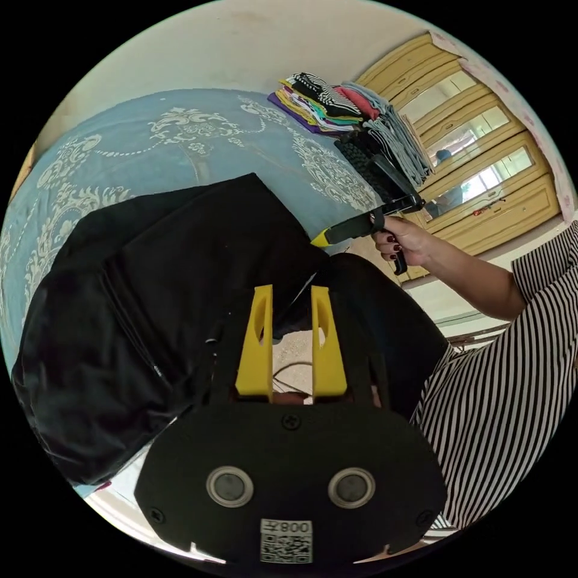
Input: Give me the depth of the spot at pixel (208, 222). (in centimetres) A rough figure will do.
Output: Around 22 centimetres
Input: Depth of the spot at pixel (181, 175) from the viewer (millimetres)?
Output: Around 238 millimetres
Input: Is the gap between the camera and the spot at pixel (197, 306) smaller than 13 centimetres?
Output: No
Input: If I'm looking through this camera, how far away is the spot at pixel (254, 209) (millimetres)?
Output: Around 262 millimetres
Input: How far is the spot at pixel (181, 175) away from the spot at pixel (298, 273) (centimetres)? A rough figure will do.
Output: Around 30 centimetres
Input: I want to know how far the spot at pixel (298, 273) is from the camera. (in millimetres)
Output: Around 274 millimetres
